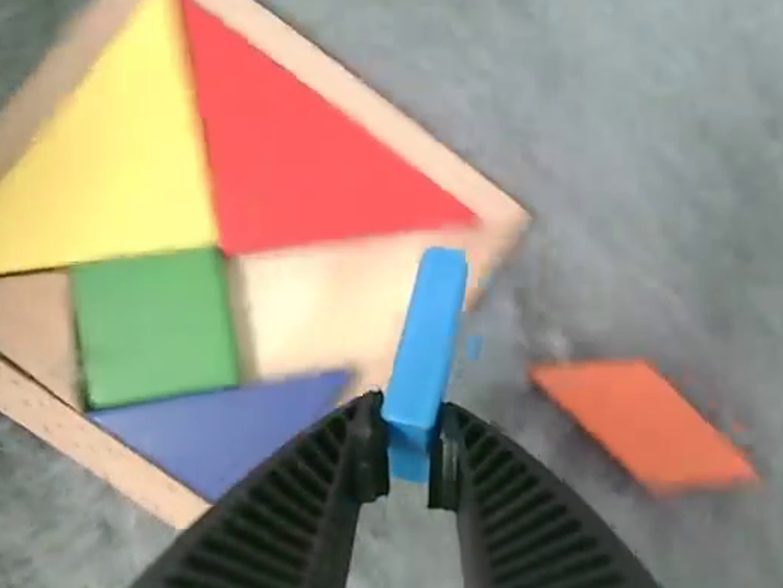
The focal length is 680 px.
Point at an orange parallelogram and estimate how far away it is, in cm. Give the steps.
Pixel: (641, 422)
Edge pixels: (612, 458), (676, 389)
Apparent size = √((676 − 612)² + (458 − 389)²) = 94 px
Real size ≈ 2.7 cm
Distance = focal length × real size ÷ apparent size = 680 × 2.7 ÷ 94 = 19.5 cm
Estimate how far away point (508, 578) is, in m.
0.09
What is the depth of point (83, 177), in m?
0.17
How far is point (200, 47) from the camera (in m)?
0.18
